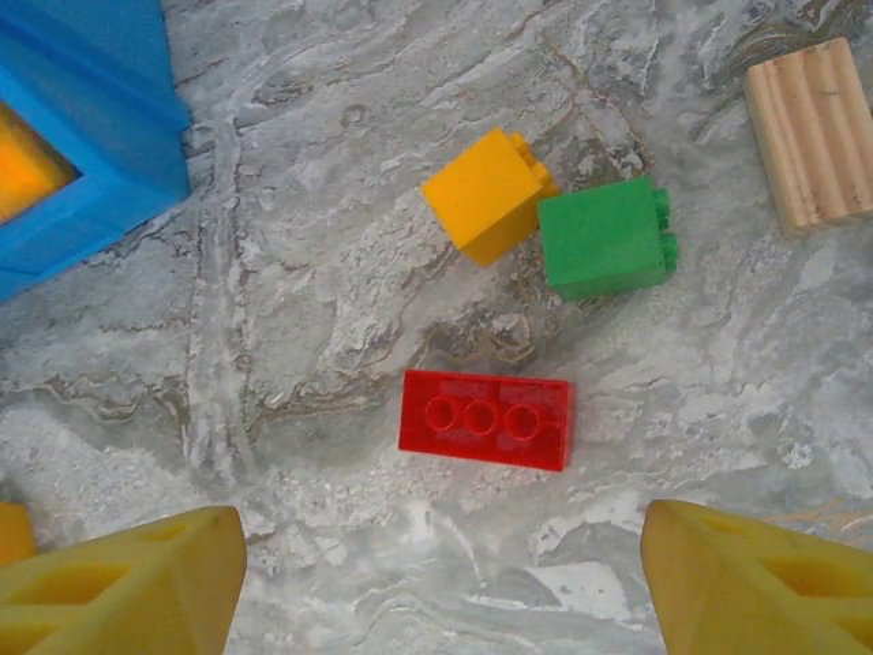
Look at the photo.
Prompt: If the image is split into two equal columns numbered 0 and 1 from the left, which holds the wooden block located at (812, 130), column 1 or column 0?
Response: column 1

Prompt: Would moving the gripper rightward in the image take it from the wooden block located at (812, 130) toward the red lego located at (487, 419)?
Response: no

Prompt: Which is safer from a crop that removes the bottom part of the photo, the orange lego located at (487, 191) or the red lego located at (487, 419)?
Response: the orange lego

Prompt: Once the picture is rotated 180 degrees, which would have the larger top-origin y pixel value, the red lego located at (487, 419) or the orange lego located at (487, 191)?
Response: the orange lego

